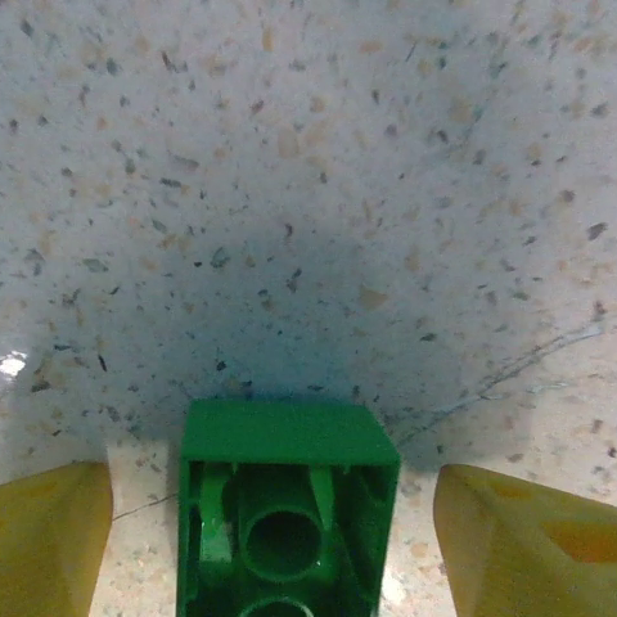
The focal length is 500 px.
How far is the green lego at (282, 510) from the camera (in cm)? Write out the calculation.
Physical span ≈ 3.0 cm
Endpoints: (180, 508), (391, 513)
Span in pixels = √((391 - 180)² + (513 - 508)²) = 211 px
Depth = focal length × physical span / span in pixels = 500 × 3.0 / 211 = 7.1 cm
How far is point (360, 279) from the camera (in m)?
0.09
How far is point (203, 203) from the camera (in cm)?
8.5
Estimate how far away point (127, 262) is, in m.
0.09
